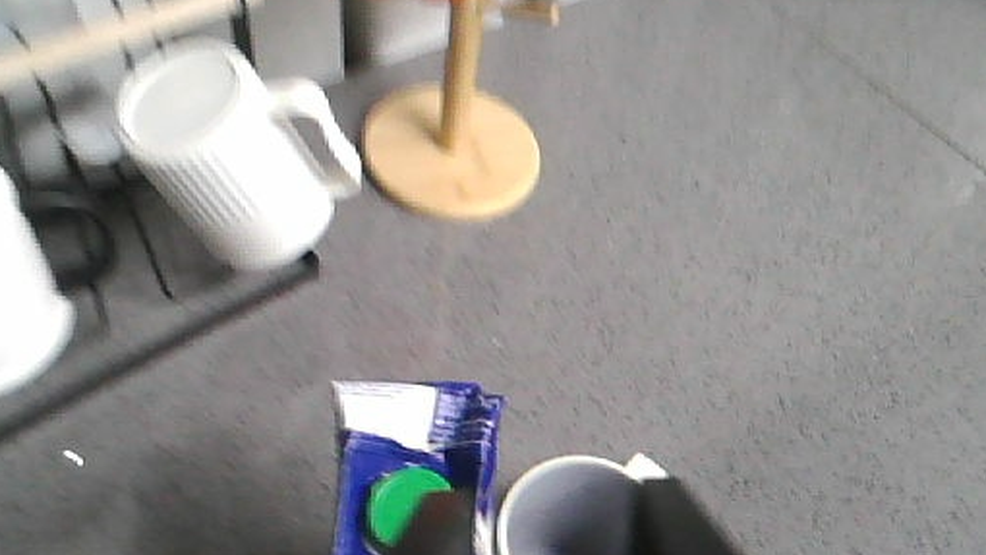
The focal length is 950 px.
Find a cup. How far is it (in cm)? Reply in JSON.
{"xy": [209, 132], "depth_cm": 47.6}
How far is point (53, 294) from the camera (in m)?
0.487
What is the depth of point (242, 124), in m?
0.484
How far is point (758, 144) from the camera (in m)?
0.783
